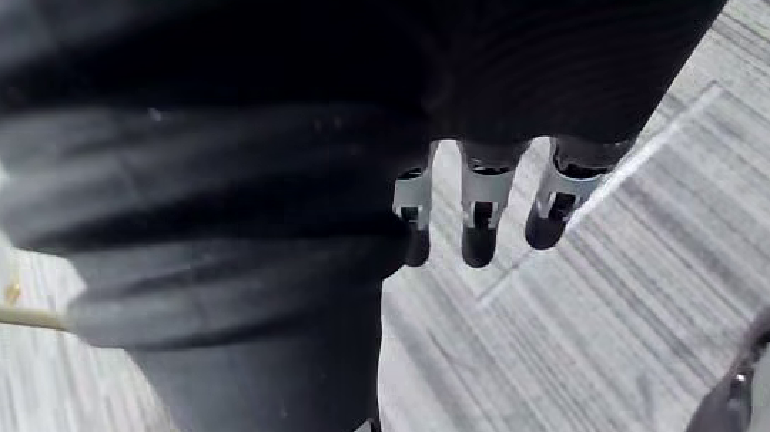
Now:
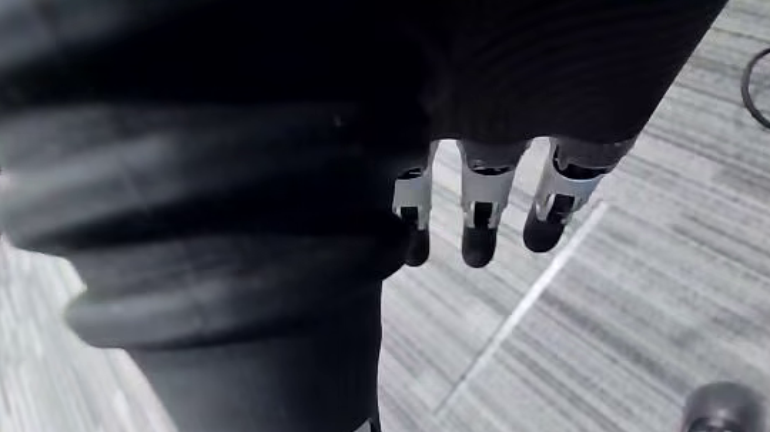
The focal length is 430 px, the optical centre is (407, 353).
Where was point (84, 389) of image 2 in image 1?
hidden
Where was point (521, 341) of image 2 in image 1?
[588, 233]
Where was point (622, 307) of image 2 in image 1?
[711, 208]
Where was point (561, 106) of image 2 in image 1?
on the gripper
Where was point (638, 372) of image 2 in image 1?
[711, 281]
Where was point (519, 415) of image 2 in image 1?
[569, 312]
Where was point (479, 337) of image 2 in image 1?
hidden
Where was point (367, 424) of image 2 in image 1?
on the gripper
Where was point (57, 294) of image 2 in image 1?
hidden
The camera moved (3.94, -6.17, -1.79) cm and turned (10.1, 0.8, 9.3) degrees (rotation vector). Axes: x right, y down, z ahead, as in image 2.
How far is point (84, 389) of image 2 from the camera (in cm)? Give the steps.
In image 1: hidden, so can't triangulate
Depth ~ 112.3 cm
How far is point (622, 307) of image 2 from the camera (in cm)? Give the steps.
In image 1: (711, 208)
Lens distortion: small
Without the rotation = (711, 208) rotated by (-10.1, -0.8, -9.3) degrees = (667, 246)
Parallax in y = 246 - 307 = -61 px
Pixels from centre = 246 - 353 = -107 px
Depth = (focal length * move down - pixels from centre * move ahead) / parallax = (430 * (-6.17) - (-107) * (-1.79)) / (-61) = (-2653.1 - 191.53) / (-61) = -2844.63 / (-61) = 46.6 cm
